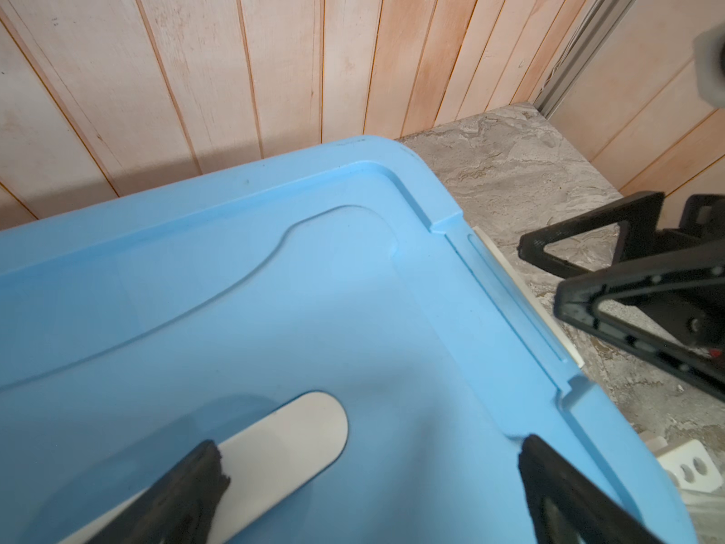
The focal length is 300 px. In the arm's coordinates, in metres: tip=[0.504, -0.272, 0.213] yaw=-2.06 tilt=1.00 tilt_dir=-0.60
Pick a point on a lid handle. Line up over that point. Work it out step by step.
Lid handle: pixel (290, 452)
Going straight down, the gripper lands at: (357, 459)
Error right in the image ≈ -0.024 m
Error up in the image ≈ 0.002 m
Image right, in the arm's axes = (cos(yaw), sin(yaw)) = (cos(-2.06), sin(-2.06)) = (-0.470, -0.883)
Image up, in the arm's axes = (-sin(yaw), cos(yaw)) = (0.883, -0.470)
Move = error right × image right + error up × image up = -0.024 × (-0.470, -0.883) + 0.002 × (0.883, -0.470) = (0.013, 0.020) m
Goal = tip + move = (0.504, -0.272) + (0.013, 0.020) = (0.517, -0.252) m
Length of the move = √(0.013² + 0.020²) = 0.024 m
Lined up before the move (within 0.02 m)? 0.024 ≥ 0.02, so no
